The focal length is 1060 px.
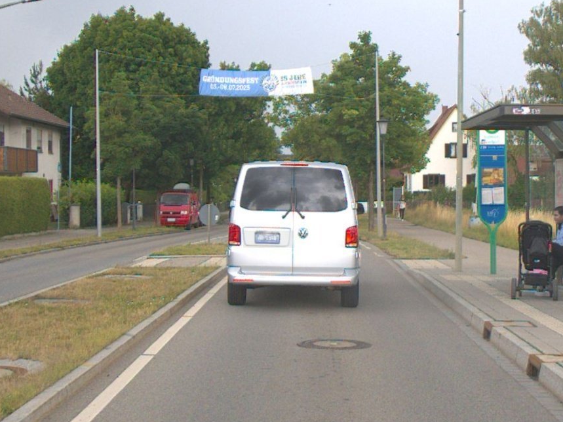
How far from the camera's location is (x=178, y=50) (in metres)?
68.7

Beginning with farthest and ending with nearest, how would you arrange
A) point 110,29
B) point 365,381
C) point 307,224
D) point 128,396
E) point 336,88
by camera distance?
point 110,29, point 336,88, point 307,224, point 365,381, point 128,396

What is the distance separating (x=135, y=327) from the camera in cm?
1149

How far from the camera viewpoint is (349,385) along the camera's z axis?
8761 millimetres

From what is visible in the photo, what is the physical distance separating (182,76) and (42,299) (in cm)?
5280

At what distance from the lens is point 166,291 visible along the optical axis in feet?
52.8

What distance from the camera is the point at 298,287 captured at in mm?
13889

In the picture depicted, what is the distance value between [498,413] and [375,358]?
8.63ft

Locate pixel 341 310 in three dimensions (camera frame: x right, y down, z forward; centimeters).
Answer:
(82, 129, 1437)

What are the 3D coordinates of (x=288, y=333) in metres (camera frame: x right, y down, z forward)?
(0.08, 1.30, 11.90)

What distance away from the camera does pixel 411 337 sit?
11.8 meters

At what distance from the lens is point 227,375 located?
29.9 ft

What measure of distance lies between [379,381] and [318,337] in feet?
9.28

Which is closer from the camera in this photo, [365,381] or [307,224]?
[365,381]

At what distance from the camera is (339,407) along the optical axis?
7689mm

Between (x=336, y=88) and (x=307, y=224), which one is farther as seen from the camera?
(x=336, y=88)

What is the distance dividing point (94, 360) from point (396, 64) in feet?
124

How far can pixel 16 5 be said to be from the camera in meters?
28.1

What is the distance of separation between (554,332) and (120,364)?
4.45 meters

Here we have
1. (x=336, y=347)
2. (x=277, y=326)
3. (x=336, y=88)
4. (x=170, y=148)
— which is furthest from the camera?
(x=170, y=148)

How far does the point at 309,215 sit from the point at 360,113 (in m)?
30.2

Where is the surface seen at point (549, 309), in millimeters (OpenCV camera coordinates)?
(3355, 1174, 13165)

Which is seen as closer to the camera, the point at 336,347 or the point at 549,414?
the point at 549,414
